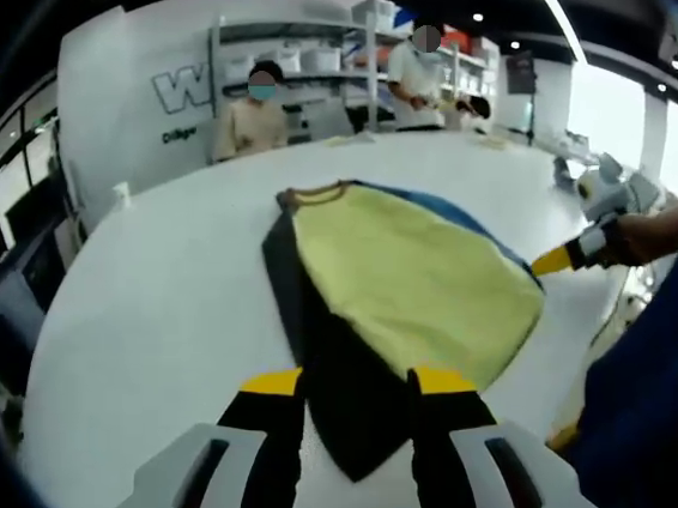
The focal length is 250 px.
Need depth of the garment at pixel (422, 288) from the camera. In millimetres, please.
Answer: 256
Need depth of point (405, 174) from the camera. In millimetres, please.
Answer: 621
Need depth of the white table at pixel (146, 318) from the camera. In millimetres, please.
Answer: 245
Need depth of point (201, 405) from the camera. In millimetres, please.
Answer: 162
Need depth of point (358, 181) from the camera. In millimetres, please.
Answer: 534
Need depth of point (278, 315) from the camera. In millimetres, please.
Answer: 248
